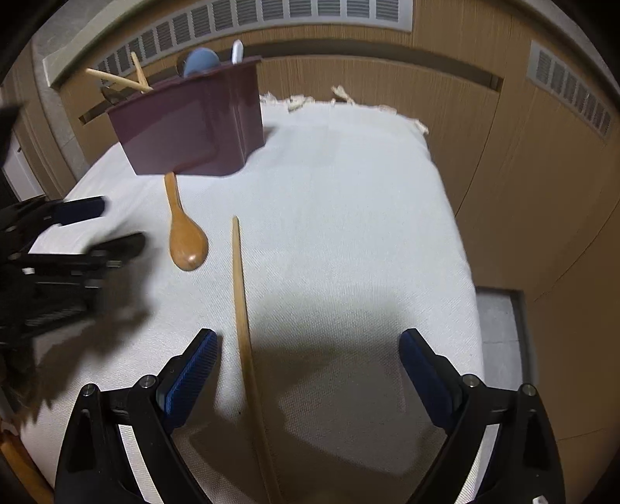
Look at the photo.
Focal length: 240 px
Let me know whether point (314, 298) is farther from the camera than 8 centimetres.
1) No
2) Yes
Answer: 2
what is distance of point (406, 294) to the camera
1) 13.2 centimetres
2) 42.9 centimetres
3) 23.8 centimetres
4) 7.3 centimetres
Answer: 1
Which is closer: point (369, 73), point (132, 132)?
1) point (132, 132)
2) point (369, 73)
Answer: 1
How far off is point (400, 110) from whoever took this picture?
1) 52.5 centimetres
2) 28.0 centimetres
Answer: 2
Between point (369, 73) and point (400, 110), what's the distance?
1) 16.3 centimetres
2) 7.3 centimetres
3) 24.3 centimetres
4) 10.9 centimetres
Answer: 2
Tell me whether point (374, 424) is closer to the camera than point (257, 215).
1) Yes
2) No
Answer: 1
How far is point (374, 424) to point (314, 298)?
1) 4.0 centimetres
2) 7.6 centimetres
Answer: 2
